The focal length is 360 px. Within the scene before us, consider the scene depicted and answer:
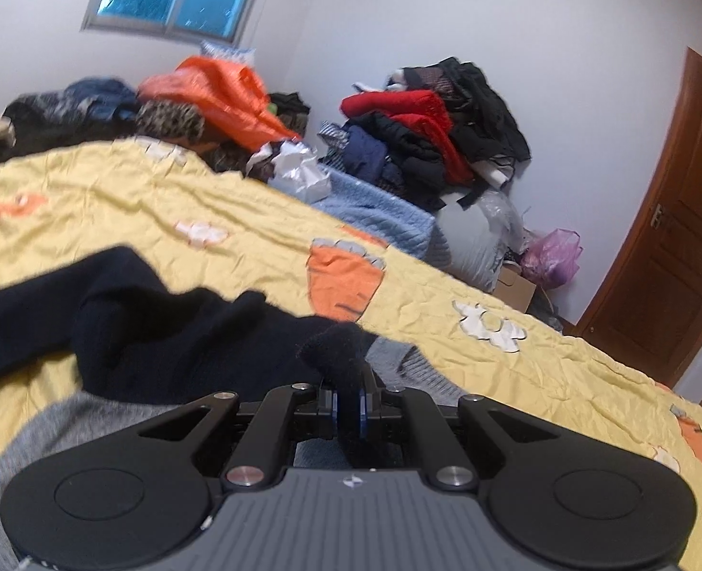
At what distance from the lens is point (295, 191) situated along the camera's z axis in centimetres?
68.3

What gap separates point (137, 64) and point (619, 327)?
3.261m

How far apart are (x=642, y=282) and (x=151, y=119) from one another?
2.366 m

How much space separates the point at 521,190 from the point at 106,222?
6.894ft

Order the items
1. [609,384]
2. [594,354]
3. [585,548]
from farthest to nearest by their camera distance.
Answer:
[594,354], [609,384], [585,548]

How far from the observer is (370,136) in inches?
57.82

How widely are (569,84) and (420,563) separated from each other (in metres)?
2.322

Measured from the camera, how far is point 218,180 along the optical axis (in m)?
0.531

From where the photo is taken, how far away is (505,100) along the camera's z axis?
1782mm

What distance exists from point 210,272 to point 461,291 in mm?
324

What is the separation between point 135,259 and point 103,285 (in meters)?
0.035

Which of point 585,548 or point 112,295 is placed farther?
point 112,295

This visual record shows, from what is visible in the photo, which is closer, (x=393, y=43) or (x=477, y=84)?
(x=477, y=84)

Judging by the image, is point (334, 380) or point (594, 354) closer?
point (334, 380)

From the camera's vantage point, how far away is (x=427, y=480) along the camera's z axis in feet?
0.181

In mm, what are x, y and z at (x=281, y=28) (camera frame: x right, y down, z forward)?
(-525, -1934, 2139)

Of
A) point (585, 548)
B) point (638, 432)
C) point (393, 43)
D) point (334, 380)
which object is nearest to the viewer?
point (585, 548)

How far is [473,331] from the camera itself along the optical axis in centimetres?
38.2

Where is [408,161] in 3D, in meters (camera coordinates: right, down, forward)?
(0.240, -0.519, 1.418)

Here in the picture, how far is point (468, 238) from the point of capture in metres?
1.567

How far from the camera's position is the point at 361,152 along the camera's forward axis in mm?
1438

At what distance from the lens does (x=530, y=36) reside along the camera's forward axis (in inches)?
61.32

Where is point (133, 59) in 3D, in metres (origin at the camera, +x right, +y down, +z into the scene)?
(-1.237, -1.290, 1.442)
